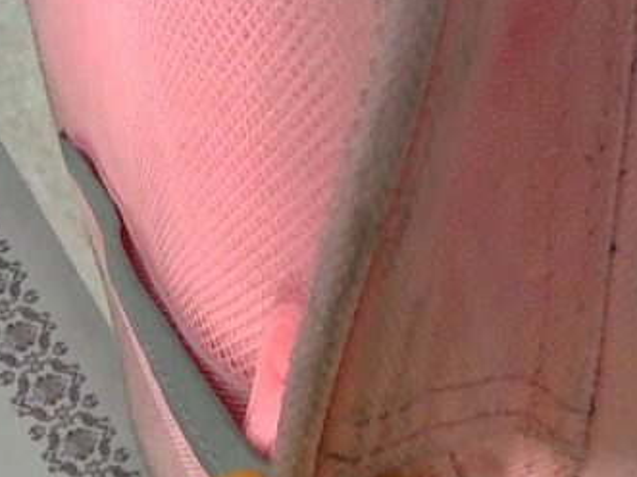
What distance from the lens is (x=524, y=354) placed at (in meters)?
0.10

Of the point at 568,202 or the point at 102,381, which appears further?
the point at 102,381

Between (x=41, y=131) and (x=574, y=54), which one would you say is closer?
(x=574, y=54)

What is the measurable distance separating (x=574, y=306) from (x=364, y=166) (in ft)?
0.14

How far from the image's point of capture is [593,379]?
0.10 metres

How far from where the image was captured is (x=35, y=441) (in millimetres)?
701

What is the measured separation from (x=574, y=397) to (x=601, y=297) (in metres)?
0.01

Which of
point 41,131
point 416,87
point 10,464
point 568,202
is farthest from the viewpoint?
point 10,464

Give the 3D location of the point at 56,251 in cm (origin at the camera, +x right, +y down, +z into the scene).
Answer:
(-26.9, 1.3, 76.6)

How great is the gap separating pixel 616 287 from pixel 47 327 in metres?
0.71

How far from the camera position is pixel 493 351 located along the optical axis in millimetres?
97

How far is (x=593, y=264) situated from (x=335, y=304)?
1.64 inches

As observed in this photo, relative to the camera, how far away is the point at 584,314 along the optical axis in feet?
0.34

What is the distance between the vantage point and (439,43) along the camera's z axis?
0.08m

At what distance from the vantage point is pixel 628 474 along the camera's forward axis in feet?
0.35

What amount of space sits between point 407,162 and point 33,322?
725 mm

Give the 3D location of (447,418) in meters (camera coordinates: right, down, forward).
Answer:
(0.015, 0.022, 0.093)

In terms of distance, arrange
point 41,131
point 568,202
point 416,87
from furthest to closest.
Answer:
point 41,131 > point 568,202 > point 416,87

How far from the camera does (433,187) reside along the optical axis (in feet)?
0.27

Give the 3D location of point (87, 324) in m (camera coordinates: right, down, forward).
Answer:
(-0.233, 0.086, 0.752)

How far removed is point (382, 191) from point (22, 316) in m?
0.73

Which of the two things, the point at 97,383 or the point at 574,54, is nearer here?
the point at 574,54

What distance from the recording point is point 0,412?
0.70 m
